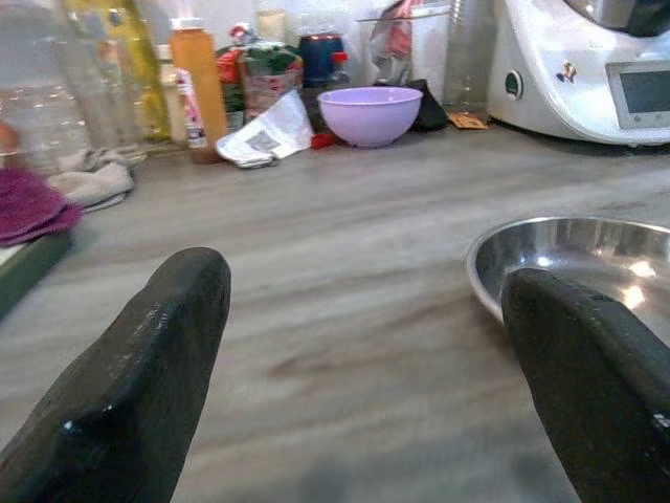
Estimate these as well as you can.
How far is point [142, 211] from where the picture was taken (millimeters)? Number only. 418
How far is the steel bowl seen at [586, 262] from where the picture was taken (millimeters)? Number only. 260
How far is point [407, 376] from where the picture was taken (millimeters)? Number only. 206
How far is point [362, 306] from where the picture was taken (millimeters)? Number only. 258
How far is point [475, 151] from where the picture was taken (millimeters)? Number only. 542
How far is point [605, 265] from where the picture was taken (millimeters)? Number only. 257
